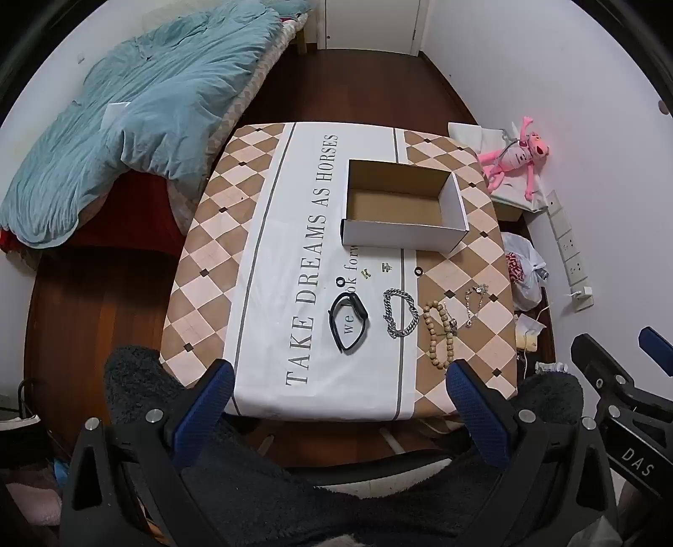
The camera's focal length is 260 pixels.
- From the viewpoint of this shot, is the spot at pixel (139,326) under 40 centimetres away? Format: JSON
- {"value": false}
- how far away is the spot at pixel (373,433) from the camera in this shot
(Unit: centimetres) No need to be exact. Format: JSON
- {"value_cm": 67}
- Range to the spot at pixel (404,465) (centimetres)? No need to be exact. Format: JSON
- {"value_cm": 31}
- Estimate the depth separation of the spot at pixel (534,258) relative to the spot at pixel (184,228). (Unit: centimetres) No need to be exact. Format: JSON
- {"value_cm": 16}
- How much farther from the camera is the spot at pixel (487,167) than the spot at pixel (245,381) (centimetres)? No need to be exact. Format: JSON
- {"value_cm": 47}
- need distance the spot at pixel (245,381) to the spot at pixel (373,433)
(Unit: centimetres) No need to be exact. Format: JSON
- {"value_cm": 52}
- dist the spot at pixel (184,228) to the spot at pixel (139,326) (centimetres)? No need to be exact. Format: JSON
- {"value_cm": 54}
